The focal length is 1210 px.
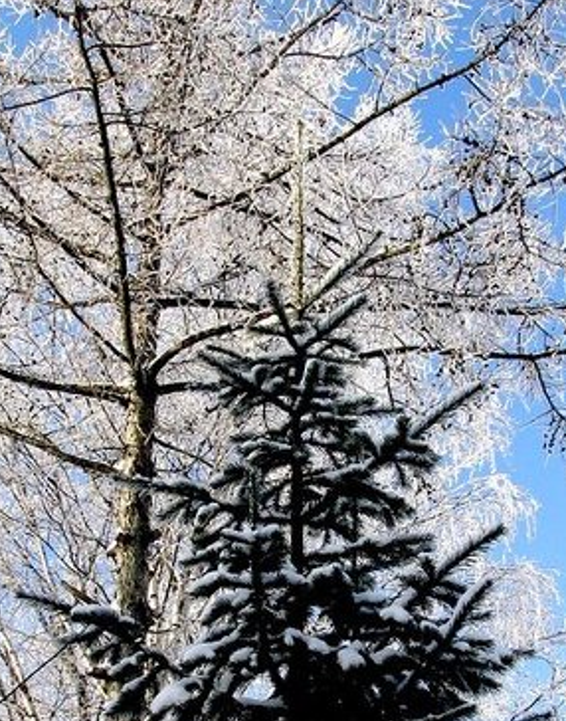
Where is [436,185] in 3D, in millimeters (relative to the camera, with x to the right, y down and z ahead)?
(823, -941, 6594)

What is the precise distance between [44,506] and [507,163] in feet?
10.5

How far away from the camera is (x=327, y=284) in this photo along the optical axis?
4555 millimetres

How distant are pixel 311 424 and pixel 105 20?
110 inches

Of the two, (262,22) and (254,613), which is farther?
(262,22)

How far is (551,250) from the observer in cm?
666

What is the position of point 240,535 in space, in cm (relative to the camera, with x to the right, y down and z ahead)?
(-12, 50, 346)

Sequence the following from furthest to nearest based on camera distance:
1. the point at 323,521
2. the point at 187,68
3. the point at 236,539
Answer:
the point at 187,68, the point at 323,521, the point at 236,539

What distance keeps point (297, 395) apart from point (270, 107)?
2.87 meters

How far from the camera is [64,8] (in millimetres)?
5577

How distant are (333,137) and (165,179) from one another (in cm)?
107

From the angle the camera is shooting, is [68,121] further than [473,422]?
No

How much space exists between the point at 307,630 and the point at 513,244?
10.7 ft

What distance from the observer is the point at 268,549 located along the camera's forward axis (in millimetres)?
3691

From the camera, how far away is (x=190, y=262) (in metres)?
6.97

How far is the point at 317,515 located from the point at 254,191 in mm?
2655

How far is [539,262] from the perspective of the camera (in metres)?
6.64

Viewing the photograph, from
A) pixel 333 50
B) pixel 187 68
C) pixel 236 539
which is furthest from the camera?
pixel 333 50

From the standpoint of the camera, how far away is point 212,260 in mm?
6970

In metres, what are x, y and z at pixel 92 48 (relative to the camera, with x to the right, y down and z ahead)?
(-0.95, -1.54, 6.03)

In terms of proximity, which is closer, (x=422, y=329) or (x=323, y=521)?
(x=323, y=521)

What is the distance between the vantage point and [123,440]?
6.36 metres

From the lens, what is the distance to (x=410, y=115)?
8.72 m
